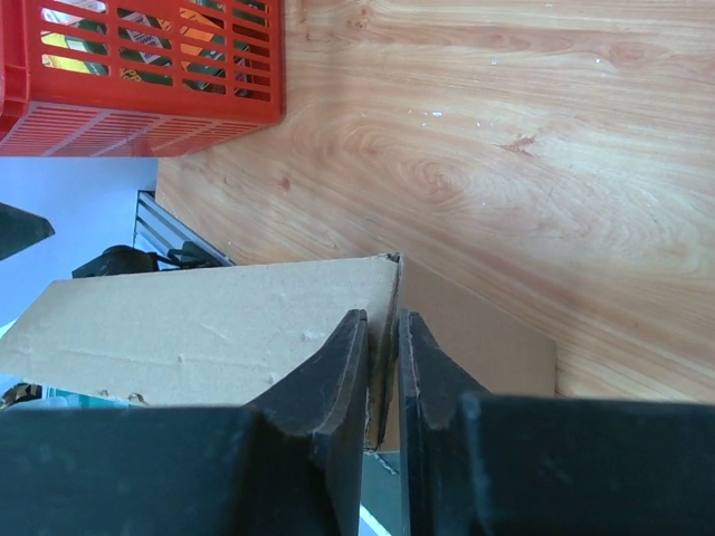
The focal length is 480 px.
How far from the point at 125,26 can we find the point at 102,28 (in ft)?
0.055

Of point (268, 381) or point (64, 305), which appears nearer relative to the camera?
point (268, 381)

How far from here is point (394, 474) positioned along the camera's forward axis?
37.9cm

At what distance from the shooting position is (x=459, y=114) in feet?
1.087

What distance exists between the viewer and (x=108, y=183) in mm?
779

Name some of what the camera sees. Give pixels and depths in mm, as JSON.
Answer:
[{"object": "box", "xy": [205, 328], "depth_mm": 193}]

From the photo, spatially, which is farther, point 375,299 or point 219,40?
point 219,40

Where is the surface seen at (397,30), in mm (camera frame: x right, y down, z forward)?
(31, -186, 372)

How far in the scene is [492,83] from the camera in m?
0.311

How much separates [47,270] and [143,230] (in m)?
0.152

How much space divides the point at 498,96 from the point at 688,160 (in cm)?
12.2

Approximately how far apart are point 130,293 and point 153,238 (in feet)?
1.817

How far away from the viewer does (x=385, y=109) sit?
384 mm

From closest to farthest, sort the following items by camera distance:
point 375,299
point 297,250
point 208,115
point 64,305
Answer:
point 375,299 → point 64,305 → point 208,115 → point 297,250

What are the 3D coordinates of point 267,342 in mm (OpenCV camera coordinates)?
(-31, 26, 168)

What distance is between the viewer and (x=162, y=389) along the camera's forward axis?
18.6cm

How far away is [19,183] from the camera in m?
0.701

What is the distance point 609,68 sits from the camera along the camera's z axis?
0.256 m
